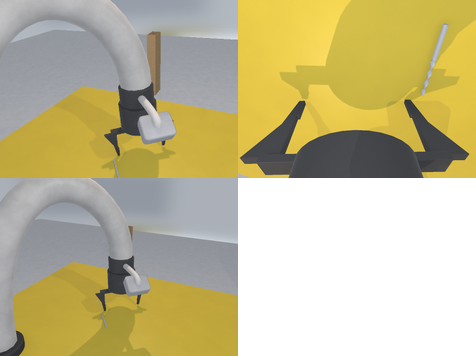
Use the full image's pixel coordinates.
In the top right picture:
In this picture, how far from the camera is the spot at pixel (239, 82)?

14.8 centimeters

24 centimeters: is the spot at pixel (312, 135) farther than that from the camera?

no

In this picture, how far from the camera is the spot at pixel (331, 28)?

11.8 centimeters

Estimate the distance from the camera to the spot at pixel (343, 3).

10.8 centimeters

